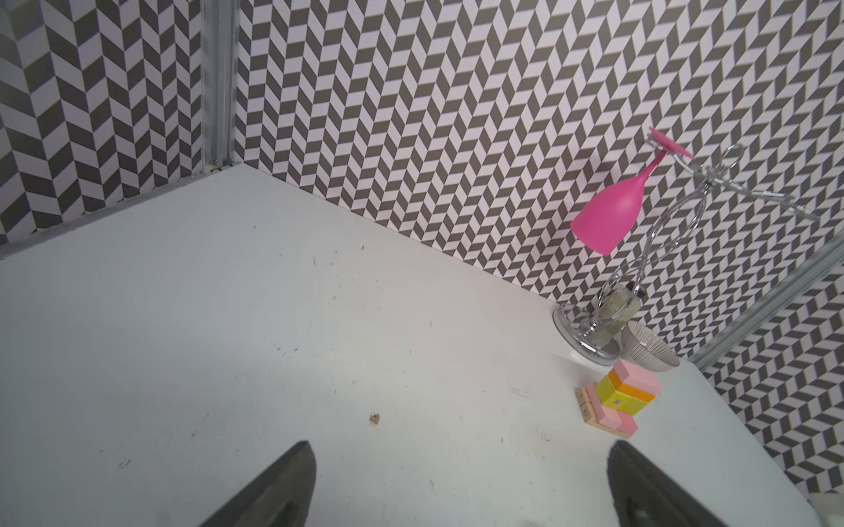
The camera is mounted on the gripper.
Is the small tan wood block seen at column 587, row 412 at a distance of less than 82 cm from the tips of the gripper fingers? yes
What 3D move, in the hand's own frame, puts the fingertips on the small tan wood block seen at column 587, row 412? right 19.2 cm; down 25.1 cm; forward 24.4 cm
